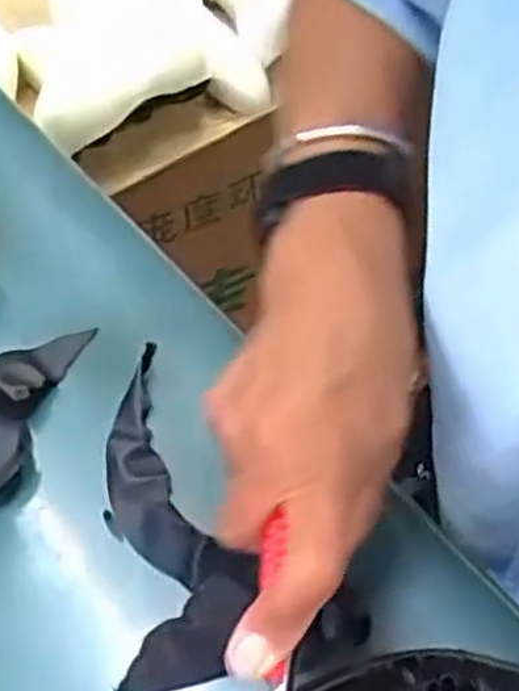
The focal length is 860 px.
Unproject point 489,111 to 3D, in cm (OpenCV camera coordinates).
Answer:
(6.9, -7.1, 26.8)

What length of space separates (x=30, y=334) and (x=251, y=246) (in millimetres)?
604

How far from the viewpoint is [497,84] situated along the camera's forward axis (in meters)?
0.263

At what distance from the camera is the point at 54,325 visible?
46.0cm

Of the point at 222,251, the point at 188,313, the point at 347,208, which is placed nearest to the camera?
the point at 347,208

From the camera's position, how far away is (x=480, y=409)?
31.7cm

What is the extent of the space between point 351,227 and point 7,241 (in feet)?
0.811

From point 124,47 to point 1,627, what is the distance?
2.040 feet

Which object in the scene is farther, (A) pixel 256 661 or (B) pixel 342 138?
(B) pixel 342 138

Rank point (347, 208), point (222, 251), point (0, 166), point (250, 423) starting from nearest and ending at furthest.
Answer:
point (250, 423), point (347, 208), point (0, 166), point (222, 251)

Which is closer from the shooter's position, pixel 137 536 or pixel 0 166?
pixel 137 536

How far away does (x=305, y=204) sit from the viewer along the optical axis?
338 millimetres

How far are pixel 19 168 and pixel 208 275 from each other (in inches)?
19.40

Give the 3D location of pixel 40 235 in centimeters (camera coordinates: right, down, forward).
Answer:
(-12.9, -6.5, 50.4)

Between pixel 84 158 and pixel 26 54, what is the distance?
0.190m

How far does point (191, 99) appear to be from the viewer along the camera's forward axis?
31.42 inches

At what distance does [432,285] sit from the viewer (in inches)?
12.12

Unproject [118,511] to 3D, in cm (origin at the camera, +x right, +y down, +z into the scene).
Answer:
(-6.3, 7.5, 38.5)

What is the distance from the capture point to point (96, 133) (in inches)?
27.66

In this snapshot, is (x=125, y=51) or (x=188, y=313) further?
(x=125, y=51)

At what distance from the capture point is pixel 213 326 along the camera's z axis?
46.0cm

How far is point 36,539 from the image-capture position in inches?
15.84

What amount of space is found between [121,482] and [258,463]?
4.89 inches
